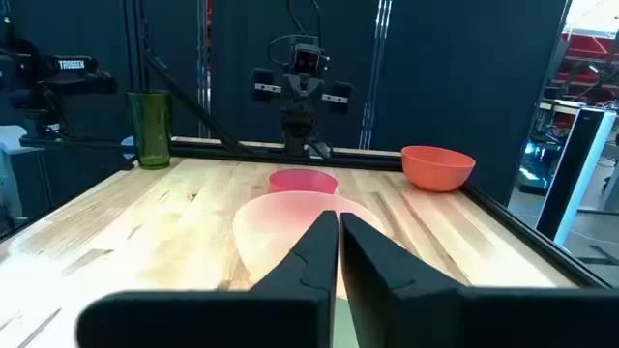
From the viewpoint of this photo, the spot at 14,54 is 2.0 ft away.
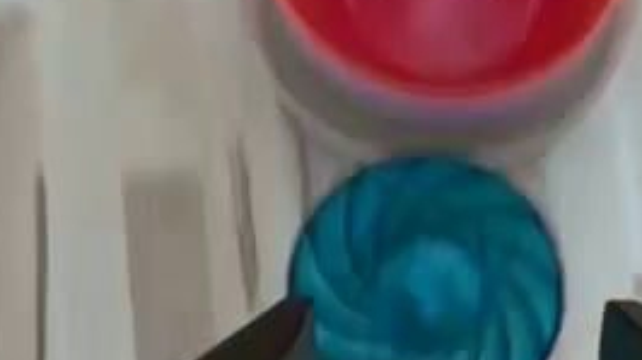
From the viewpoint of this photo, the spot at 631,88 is 1.2 ft away.
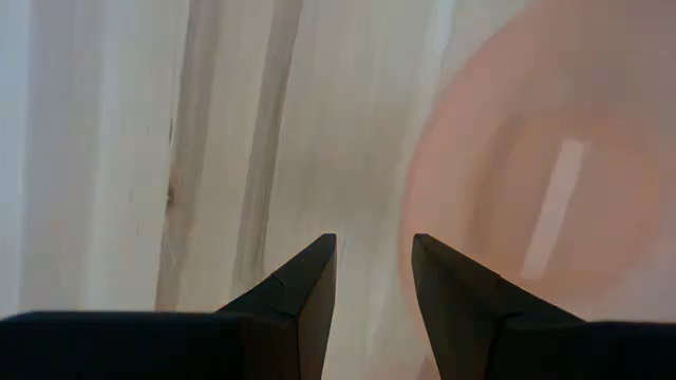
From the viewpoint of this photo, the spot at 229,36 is 0.6 ft away.
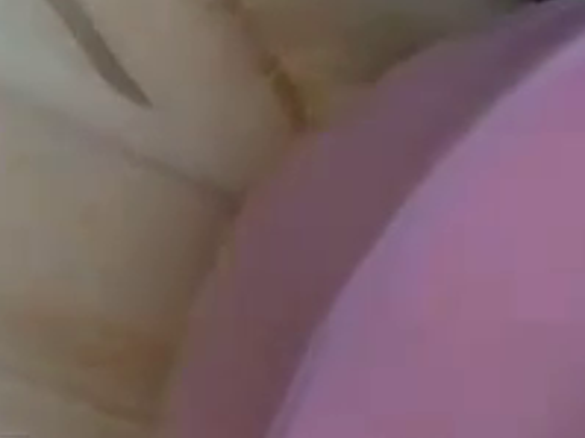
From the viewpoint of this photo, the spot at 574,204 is 0.7 ft away.
